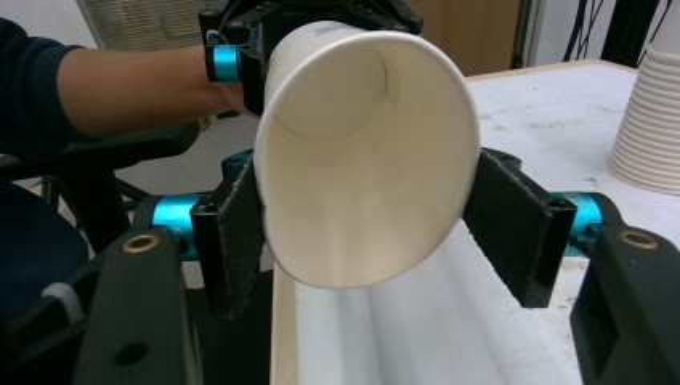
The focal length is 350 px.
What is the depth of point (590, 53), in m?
1.615
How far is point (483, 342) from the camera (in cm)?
18.6
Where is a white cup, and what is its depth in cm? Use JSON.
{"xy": [366, 141], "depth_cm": 14.9}
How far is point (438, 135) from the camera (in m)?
0.106
